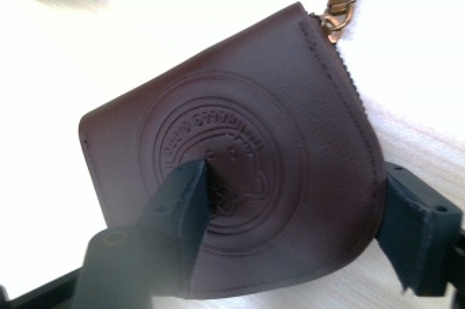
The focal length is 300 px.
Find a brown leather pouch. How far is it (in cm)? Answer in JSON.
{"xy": [255, 109], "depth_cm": 9.4}
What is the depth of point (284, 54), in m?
0.09
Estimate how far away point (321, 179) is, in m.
0.09
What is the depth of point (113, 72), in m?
0.13
